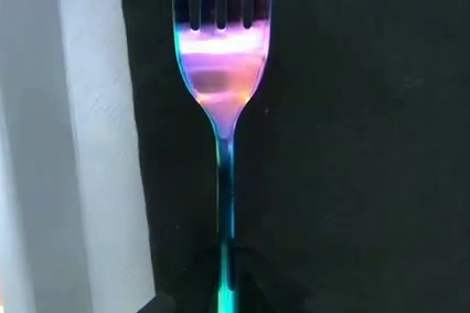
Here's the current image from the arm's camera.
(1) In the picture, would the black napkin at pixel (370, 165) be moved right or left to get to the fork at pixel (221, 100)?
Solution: Left
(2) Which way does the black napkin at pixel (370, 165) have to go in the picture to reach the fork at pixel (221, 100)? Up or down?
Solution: Up
